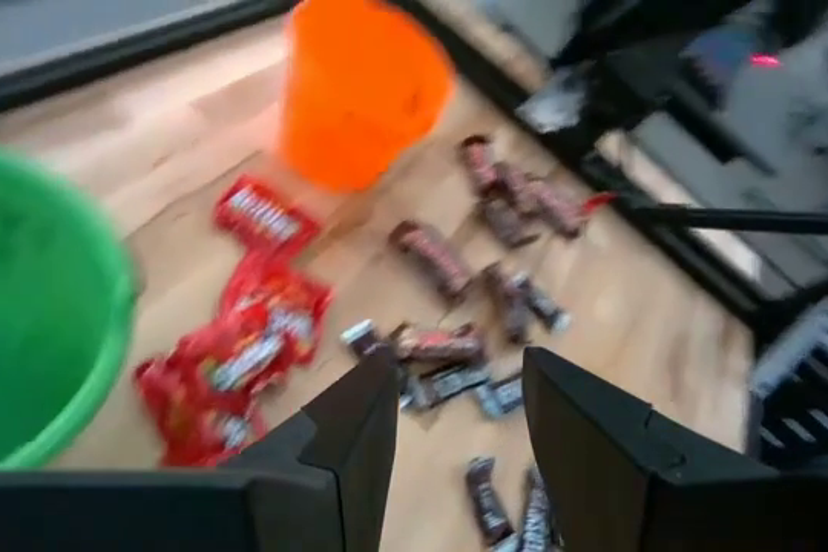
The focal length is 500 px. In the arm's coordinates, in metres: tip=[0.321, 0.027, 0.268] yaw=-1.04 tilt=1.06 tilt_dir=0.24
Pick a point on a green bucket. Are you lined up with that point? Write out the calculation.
Green bucket: pixel (16, 307)
Going straight down, the gripper lands at: (238, 545)
Gap right in the image ~ -0.155 m
Gap up in the image ~ 0.106 m
Image right, in the arm's axes = (cos(yaw), sin(yaw)) = (cos(-1.04), sin(-1.04)) = (0.506, -0.862)
Image up, in the arm's axes = (-sin(yaw), cos(yaw)) = (0.862, 0.506)
Move = gap right * image right + gap up * image up = -0.155 * (0.506, -0.862) + 0.106 * (0.862, 0.506) = (0.013, 0.187) m
New position = tip + move = (0.321, 0.027) + (0.013, 0.187) = (0.334, 0.214) m
Length of the move = sqrt(0.013**2 + 0.187**2) = 0.187 m
Lined up (within 0.02 m)? 0.187 >= 0.02, so no
